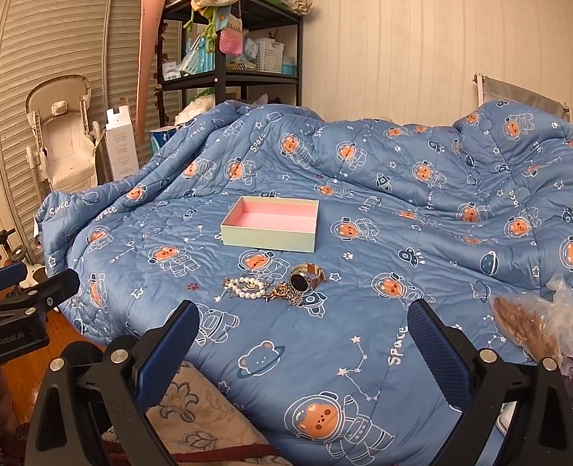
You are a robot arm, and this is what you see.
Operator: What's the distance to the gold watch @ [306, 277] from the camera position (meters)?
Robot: Around 0.420 m.
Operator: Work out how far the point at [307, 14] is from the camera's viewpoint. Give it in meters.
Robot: Around 1.200 m.
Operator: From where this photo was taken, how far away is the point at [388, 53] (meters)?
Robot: Around 1.175 m.
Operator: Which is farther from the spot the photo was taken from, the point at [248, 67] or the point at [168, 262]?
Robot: The point at [248, 67].
